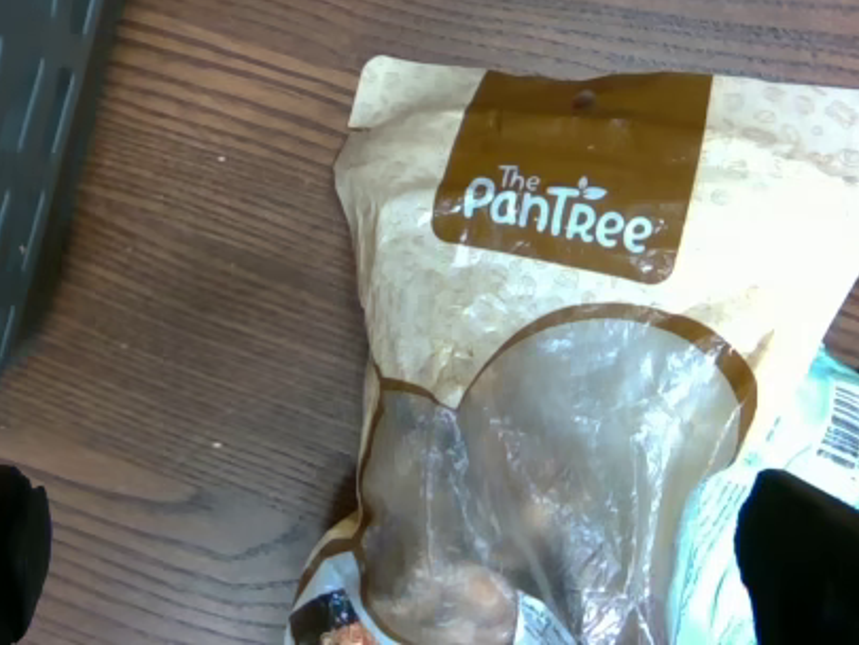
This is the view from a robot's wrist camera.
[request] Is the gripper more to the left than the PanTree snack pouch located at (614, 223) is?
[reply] Yep
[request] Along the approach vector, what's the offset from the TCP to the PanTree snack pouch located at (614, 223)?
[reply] Approx. 10.7 cm
